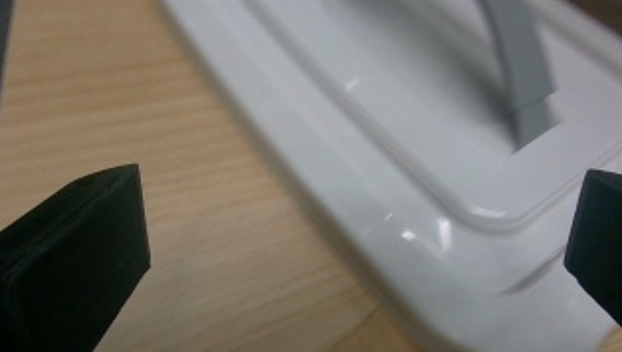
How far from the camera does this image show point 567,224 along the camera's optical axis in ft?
0.505

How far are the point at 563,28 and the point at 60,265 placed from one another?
23.4cm

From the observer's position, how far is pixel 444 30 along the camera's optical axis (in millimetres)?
211

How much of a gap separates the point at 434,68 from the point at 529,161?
0.194ft

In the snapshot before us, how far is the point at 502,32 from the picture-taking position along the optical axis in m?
0.156

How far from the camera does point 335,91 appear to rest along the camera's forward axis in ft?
0.596

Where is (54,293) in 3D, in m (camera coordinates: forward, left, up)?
(0.062, 0.037, -0.017)

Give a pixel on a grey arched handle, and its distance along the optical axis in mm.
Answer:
[492,20], 156 mm

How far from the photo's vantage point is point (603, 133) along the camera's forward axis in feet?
0.586

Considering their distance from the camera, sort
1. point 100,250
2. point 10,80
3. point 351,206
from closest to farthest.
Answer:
point 100,250, point 351,206, point 10,80

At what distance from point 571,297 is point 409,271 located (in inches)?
2.04

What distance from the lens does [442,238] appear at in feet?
0.484

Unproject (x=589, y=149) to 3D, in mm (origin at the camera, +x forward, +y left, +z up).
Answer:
(173, -114, 11)

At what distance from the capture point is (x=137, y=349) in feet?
0.407

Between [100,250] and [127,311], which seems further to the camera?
[127,311]

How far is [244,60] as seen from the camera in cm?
18.7

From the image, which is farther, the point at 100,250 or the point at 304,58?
the point at 304,58

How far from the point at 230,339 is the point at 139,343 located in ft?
0.085
